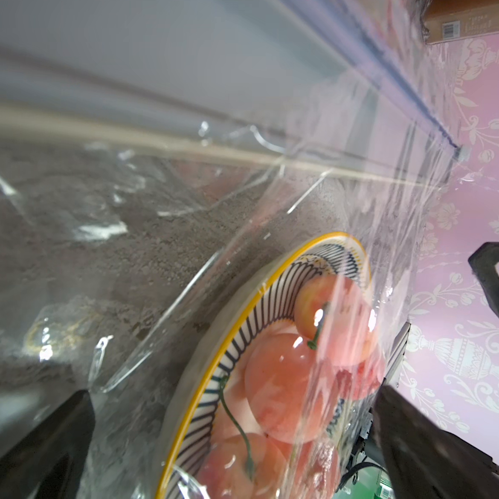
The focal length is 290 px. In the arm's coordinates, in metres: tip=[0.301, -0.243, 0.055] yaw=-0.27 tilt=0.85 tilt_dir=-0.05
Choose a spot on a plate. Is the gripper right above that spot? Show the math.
Plate: pixel (262, 302)
Where the gripper would land: (160, 344)
Error right in the picture ≈ 0.047 m
Error up in the picture ≈ 0.006 m
Picture right, in the arm's axes = (cos(yaw), sin(yaw)) = (cos(-0.27), sin(-0.27)) = (0.964, -0.267)
Picture up, in the arm's axes = (-sin(yaw), cos(yaw)) = (0.267, 0.964)
Move = error right × picture right + error up × picture up = 0.047 × (0.964, -0.267) + 0.006 × (0.267, 0.964) = (0.047, -0.007) m
New position = tip + move = (0.301, -0.243) + (0.047, -0.007) = (0.348, -0.250) m
Length of the move = √(0.047² + (-0.007)²) = 0.048 m
Lined up (within 0.02 m)? 0.048 ≥ 0.02, so no
